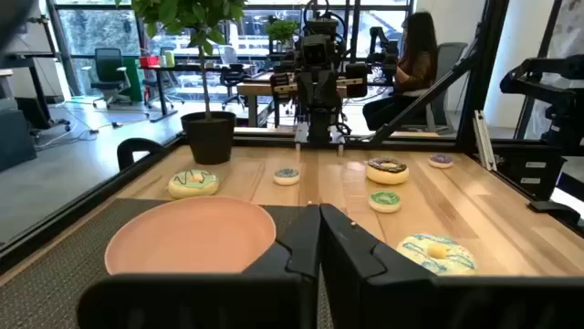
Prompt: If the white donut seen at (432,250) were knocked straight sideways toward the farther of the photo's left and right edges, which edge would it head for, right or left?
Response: Left.

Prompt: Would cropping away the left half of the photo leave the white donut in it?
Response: Yes.

